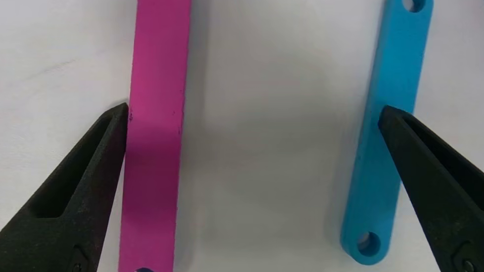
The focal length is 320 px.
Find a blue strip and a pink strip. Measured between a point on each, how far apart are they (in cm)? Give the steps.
Blue strip: at (373, 159), depth ≈ 12.8 cm
Pink strip: at (155, 127), depth ≈ 11.8 cm
Difference across the image ≈ 8.6 cm
Depth difference = 12.8 - 11.8 = 1.0 cm
Distance = √(difference across the image² + depth difference²) = √(8.6² + 1.0²) = 8.7 cm
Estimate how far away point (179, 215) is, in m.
0.127
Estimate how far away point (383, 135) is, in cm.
12.6
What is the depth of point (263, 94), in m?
0.131
